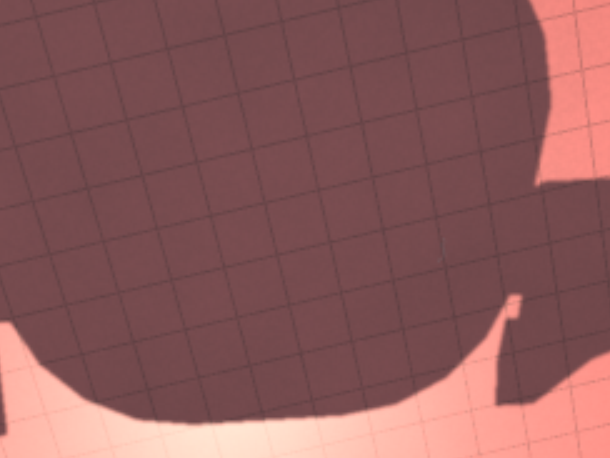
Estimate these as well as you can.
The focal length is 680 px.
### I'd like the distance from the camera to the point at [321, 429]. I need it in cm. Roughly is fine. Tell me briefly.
About 11 centimeters from the camera.

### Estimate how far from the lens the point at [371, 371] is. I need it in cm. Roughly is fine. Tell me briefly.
The depth is 11 centimeters.

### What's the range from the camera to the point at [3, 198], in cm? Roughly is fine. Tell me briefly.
10 centimeters from the camera.

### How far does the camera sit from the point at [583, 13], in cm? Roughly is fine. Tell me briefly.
Maybe 10 centimeters.

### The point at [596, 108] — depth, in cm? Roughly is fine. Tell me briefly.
Depth: 10 centimeters.

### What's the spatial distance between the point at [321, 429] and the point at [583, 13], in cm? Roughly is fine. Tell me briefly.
7 centimeters

